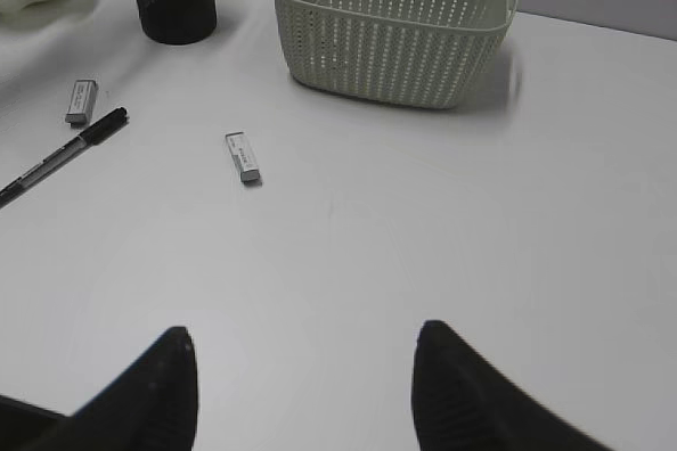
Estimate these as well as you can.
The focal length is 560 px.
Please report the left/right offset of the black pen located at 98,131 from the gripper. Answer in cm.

left by 17.0 cm

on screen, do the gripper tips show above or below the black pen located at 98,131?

below

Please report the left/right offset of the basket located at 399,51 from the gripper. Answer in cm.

right by 8.3 cm

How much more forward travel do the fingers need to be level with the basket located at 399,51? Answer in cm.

approximately 39.3 cm

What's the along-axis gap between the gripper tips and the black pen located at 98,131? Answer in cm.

approximately 37.8 cm

